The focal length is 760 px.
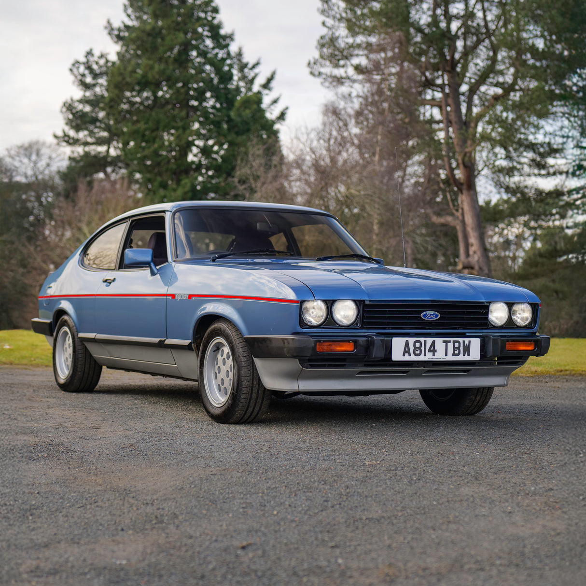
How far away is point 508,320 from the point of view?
5.36 metres

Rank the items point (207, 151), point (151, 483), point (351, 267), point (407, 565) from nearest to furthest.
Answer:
point (407, 565)
point (151, 483)
point (351, 267)
point (207, 151)

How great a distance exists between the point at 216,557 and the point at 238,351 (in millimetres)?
2472

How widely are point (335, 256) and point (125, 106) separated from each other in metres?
39.3

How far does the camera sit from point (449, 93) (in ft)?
87.1

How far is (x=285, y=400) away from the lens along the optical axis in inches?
271

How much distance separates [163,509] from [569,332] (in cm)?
3143

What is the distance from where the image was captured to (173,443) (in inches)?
179

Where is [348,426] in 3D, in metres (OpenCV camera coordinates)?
(0.38, 0.90, 5.15)

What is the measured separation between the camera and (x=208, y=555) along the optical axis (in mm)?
2600

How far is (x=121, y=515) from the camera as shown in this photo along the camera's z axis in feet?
10.1

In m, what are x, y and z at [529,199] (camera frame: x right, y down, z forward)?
(9.05, -3.60, 29.12)

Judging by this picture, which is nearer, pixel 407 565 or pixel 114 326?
pixel 407 565

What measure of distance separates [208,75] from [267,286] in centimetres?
4022

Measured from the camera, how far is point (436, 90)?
27297mm

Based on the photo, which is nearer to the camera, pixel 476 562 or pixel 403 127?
pixel 476 562

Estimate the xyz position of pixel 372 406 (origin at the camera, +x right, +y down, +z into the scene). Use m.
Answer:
(0.68, 0.96, 6.43)

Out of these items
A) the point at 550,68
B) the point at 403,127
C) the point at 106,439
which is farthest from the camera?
the point at 403,127

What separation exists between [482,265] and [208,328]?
22.1 metres

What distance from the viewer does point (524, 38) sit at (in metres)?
22.2

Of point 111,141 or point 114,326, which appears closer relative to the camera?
point 114,326

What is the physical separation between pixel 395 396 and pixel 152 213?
2.88m

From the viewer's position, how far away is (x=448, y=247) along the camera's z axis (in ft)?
109
